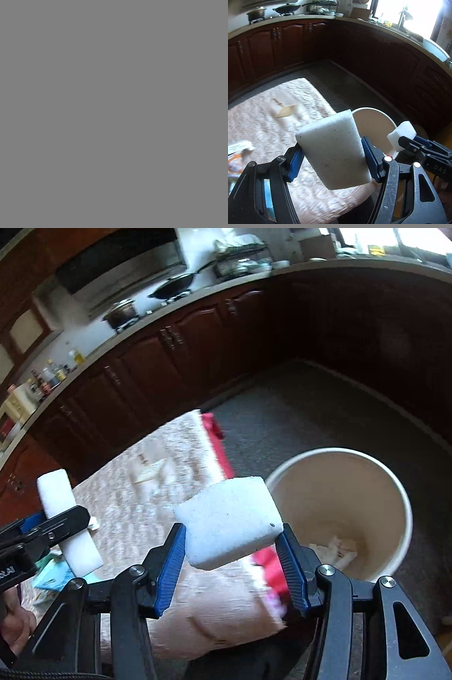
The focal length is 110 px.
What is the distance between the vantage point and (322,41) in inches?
50.37

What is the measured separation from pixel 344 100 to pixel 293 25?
1085mm

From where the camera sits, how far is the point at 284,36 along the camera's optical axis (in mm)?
848

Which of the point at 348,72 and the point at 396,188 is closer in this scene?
the point at 396,188

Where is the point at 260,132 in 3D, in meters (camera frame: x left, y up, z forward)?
(0.223, -0.059, 0.235)

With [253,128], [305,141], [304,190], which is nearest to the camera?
[305,141]

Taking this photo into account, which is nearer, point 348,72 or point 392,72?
point 392,72

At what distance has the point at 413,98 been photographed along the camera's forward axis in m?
0.926

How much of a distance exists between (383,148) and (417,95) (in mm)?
765

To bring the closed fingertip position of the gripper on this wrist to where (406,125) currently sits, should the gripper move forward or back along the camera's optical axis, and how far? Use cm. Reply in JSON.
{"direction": "forward", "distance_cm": 4.1}

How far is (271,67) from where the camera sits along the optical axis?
1.018m

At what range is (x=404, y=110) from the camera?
107.2 cm

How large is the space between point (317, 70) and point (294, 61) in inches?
14.38

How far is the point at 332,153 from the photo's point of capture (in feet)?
0.299

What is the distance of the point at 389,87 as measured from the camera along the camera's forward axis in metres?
1.102

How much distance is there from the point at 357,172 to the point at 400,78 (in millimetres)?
1131

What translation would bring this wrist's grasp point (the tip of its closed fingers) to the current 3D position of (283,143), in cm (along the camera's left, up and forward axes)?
(13.6, -4.5, 10.5)

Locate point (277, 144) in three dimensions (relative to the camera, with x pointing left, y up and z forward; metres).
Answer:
(0.159, -0.084, 0.229)

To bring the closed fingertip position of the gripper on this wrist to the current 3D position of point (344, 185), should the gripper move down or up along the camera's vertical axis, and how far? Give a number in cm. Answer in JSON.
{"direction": "down", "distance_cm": 4.8}

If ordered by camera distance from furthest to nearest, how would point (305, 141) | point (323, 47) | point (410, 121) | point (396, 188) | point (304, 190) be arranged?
point (323, 47)
point (410, 121)
point (304, 190)
point (305, 141)
point (396, 188)

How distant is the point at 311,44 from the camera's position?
1197 mm

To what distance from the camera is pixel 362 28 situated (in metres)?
0.925

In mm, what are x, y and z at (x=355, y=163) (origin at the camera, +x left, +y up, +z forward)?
(-15, -49, 92)

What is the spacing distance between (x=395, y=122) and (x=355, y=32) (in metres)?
1.164

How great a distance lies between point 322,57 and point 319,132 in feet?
5.540

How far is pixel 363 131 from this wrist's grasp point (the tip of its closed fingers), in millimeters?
488

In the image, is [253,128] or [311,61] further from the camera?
[311,61]
